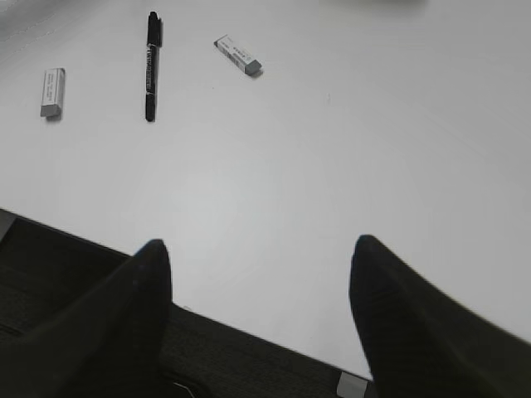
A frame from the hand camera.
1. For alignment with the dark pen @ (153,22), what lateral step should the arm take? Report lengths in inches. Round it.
left 4
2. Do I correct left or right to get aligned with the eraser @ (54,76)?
left
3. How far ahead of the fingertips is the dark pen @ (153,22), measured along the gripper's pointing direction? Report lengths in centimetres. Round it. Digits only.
38
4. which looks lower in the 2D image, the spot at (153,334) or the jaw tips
the spot at (153,334)
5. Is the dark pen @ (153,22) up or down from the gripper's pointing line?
up
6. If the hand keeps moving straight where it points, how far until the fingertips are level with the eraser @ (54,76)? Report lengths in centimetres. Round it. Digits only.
32
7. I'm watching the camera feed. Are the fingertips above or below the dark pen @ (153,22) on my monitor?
below
